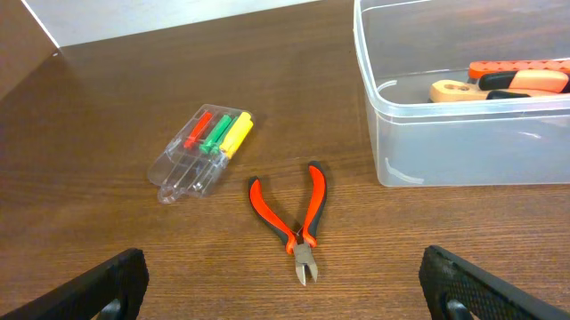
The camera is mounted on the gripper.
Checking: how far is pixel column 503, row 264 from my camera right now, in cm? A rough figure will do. 19 cm
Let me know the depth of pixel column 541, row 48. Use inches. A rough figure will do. 12 in
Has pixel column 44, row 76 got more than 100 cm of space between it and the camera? no
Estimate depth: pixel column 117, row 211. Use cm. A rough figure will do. 29 cm
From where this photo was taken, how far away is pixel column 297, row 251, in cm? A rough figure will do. 22 cm
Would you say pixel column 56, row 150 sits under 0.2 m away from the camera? no
